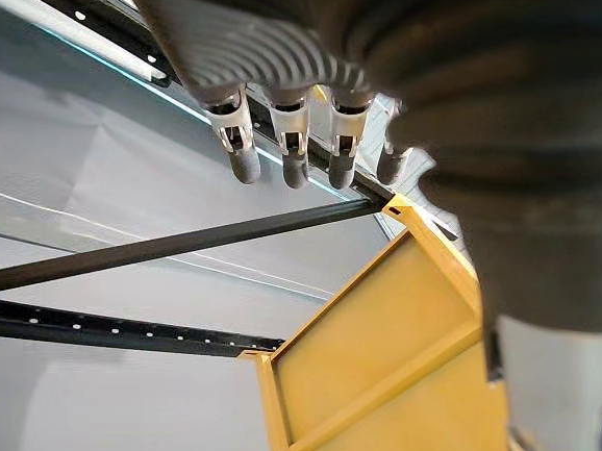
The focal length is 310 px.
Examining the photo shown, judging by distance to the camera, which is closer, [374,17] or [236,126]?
[374,17]

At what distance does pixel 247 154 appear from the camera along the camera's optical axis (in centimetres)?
15.2

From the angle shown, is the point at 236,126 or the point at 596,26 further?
the point at 236,126

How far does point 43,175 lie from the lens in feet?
2.848

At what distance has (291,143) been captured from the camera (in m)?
0.162

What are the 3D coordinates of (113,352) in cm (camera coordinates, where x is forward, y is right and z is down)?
(75.3, -43.9, 29.8)

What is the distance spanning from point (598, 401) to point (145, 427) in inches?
33.63

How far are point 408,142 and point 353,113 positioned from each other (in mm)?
76

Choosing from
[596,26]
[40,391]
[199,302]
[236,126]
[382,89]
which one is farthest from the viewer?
[199,302]

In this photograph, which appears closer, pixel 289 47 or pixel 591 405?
pixel 591 405

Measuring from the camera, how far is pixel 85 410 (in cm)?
65.3

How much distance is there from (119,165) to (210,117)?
3.380 feet

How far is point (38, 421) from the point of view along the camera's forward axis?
0.596 meters

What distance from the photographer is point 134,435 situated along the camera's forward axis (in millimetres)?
671

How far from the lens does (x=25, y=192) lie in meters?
0.826

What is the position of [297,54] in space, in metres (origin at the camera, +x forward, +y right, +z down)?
(0.076, -0.001, -0.040)

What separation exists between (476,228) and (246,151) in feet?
0.376

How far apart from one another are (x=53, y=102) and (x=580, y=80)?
1.251 meters

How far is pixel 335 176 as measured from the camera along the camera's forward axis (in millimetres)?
202

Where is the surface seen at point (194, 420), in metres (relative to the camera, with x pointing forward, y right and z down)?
(0.761, -0.256, 0.468)

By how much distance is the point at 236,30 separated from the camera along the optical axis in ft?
0.235

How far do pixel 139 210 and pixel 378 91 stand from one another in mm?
1033

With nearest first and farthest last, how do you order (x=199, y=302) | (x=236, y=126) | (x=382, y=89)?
(x=382, y=89), (x=236, y=126), (x=199, y=302)
